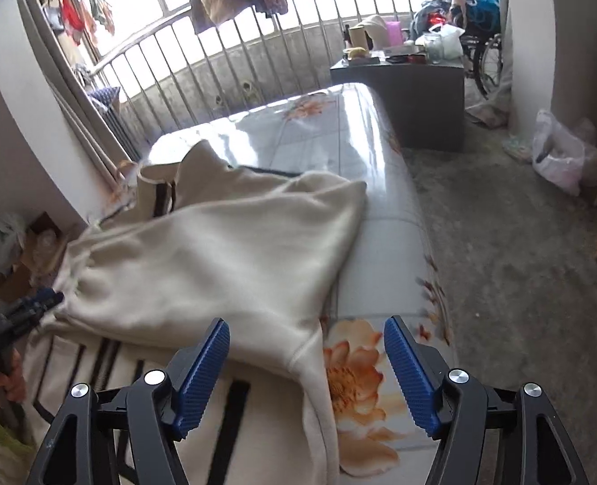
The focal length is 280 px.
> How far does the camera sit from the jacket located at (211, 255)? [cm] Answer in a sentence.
From where the picture was taken, the jacket located at (211, 255) is about 25.4 centimeters away.
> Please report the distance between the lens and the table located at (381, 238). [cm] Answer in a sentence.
The z-distance from the camera to the table located at (381, 238) is 24.0 centimeters.
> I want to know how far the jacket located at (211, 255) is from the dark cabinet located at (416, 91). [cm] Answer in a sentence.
The vector from the jacket located at (211, 255) to the dark cabinet located at (416, 91) has a length of 103.0 centimeters.
